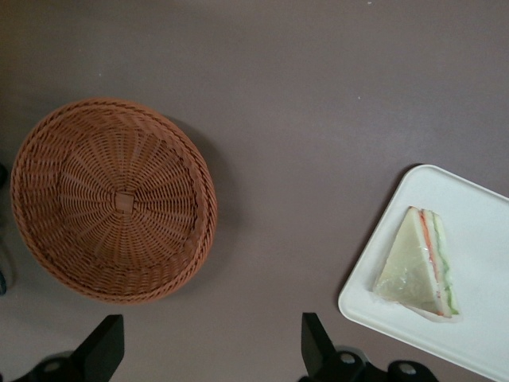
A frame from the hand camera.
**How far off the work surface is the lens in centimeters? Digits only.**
45.3

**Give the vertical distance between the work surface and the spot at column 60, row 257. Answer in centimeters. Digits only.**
3.7

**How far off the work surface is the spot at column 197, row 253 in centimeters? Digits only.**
5.5

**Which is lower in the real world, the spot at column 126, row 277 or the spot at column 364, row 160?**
spot at column 364, row 160

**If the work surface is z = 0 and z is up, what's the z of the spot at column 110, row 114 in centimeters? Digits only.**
3.9

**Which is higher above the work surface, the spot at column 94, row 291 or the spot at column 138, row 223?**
spot at column 94, row 291

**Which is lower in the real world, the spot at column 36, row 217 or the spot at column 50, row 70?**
spot at column 50, row 70

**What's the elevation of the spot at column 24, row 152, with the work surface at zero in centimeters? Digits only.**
5.6

